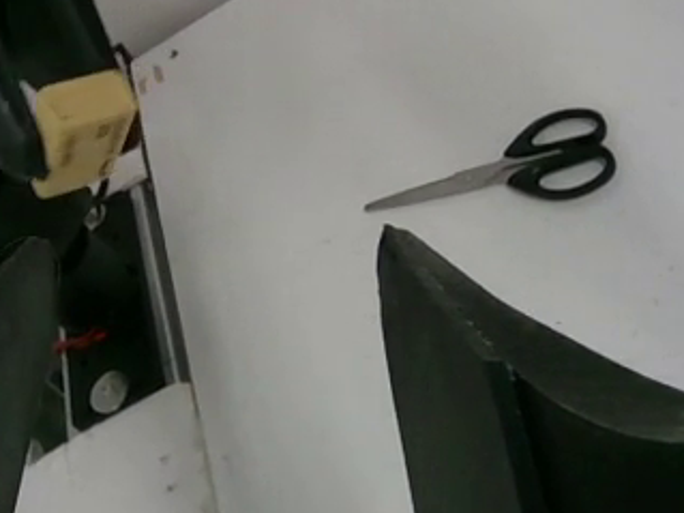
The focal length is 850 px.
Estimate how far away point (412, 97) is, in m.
0.606
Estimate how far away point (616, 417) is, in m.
0.069
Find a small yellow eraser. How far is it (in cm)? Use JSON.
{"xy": [82, 114], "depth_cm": 20.7}
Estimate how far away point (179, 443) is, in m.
0.516
